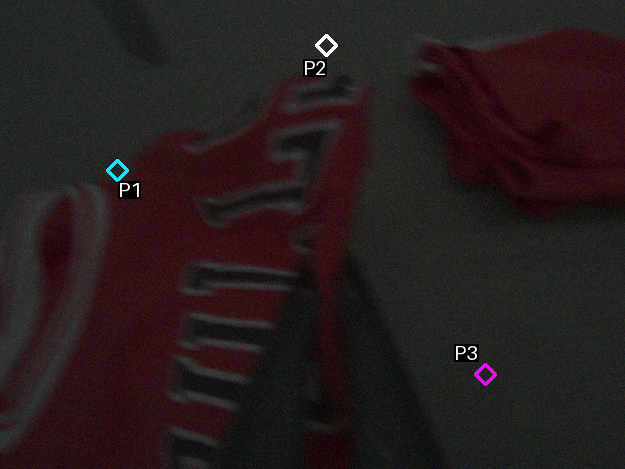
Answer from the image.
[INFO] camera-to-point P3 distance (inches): 5.7
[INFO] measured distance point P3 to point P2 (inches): 11.7
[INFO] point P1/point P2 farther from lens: point P2
